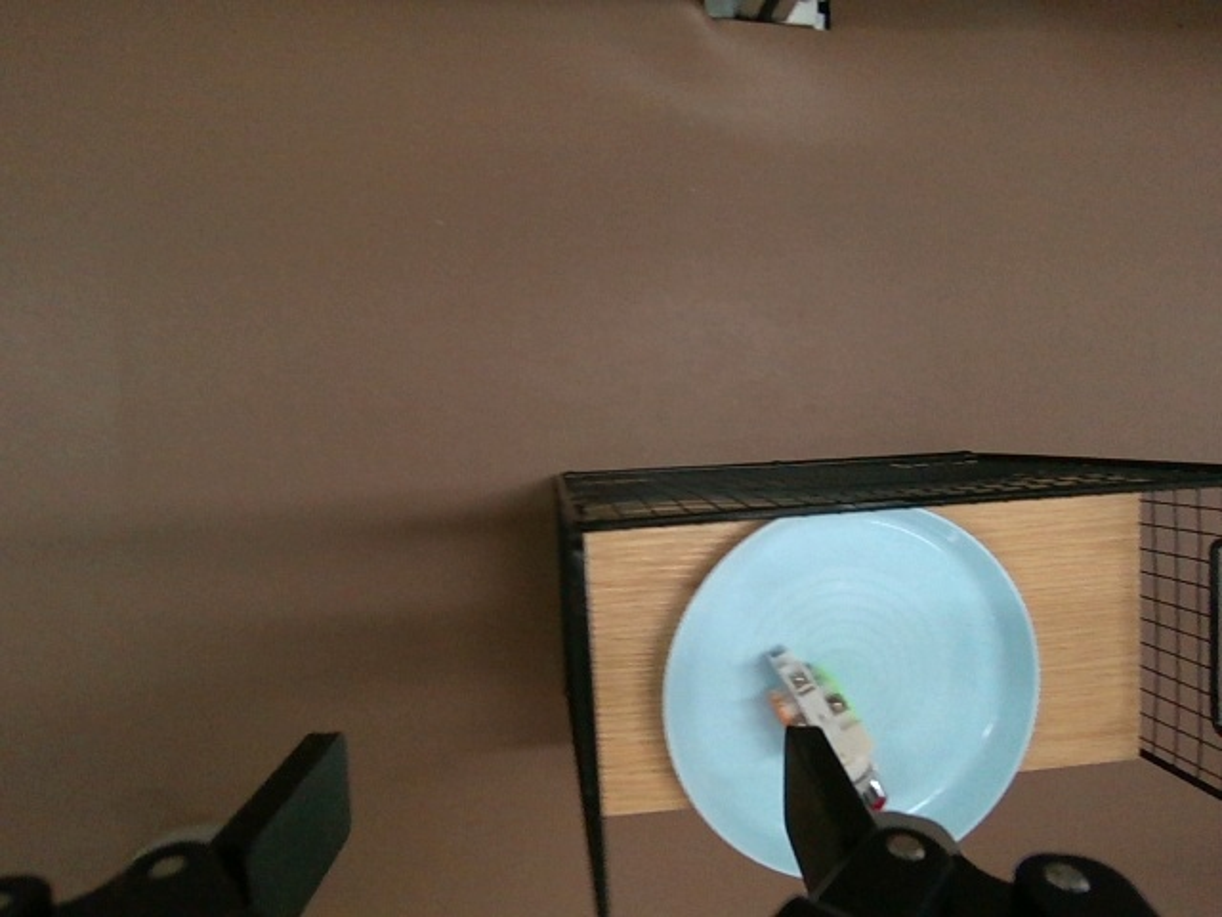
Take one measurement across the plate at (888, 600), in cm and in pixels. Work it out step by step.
True size ≈ 18.4 cm
Edge pixels: (664, 724), (1034, 644)
Size in the image = √((1034 - 664)² + (724 - 644)²) = 379 px
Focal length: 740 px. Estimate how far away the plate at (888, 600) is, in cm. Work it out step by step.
Depth = focal length × true size / size in the image = 740 × 18.4 / 379 = 35.9 cm
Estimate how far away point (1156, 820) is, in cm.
57.1
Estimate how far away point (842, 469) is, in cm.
47.8
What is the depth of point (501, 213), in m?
0.487
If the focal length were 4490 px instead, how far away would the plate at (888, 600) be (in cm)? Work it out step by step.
Depth = focal length × true size / size in the image = 4490 × 18.4 / 379 = 218.0 cm
